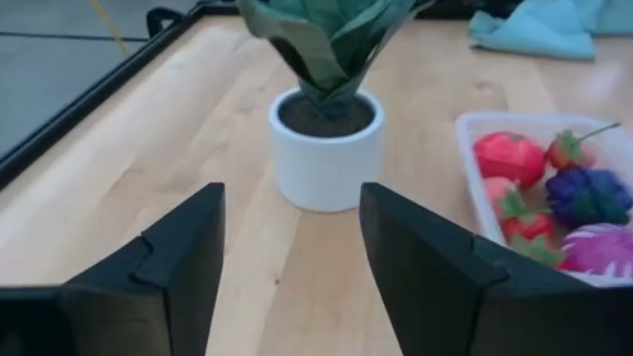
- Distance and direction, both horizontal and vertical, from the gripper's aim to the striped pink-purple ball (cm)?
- 20 cm right, 9 cm down
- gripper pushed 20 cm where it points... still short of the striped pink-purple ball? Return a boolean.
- false
